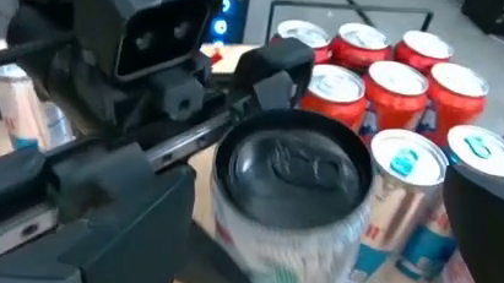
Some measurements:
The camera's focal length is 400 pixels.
> Where would the red can at pixel (396, 85) land, bottom or top, once the image is given a quarter-turn counterclockwise? Answer in JSON.
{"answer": "top"}
> Gust hitting the red can at pixel (396, 85) on its centre-facing side: would it move left or right in the photo? Answer in JSON.
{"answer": "right"}
> Cropping away the half of the image without the blue canned beverage at pixel (429, 249), which half would be kept, right or left? Answer in JSON.
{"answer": "right"}
> If the image is read out row by row starting from the top, is the red can at pixel (396, 85) reached before the blue canned beverage at pixel (429, 249)? Answer in JSON.
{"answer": "yes"}
